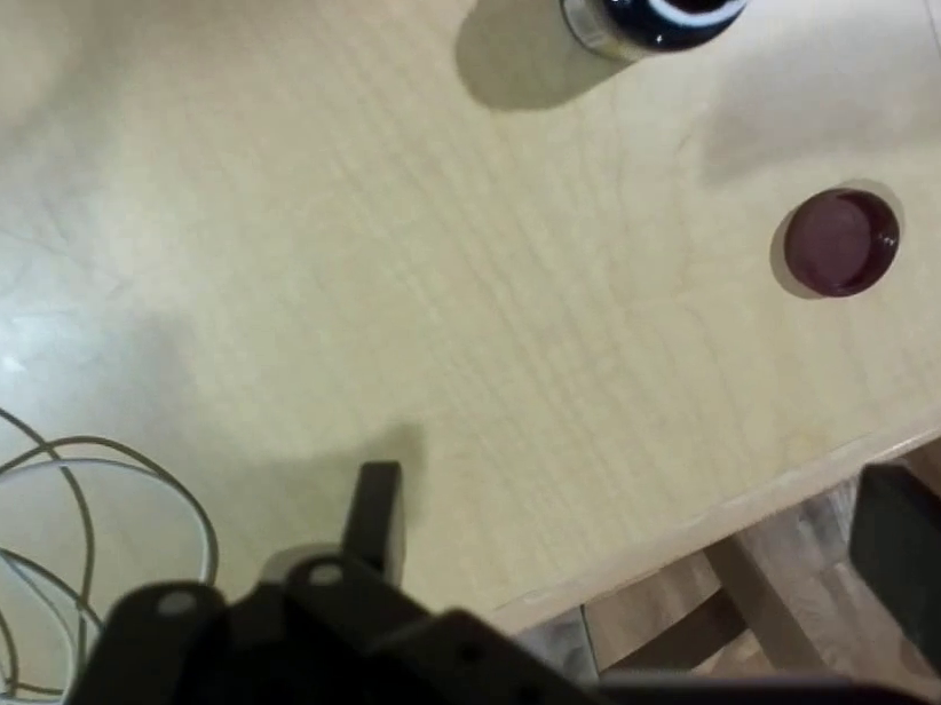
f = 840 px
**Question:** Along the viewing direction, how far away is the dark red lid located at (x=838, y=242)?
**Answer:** 32.4cm.

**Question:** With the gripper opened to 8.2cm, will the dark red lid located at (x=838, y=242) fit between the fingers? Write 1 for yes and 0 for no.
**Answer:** 1

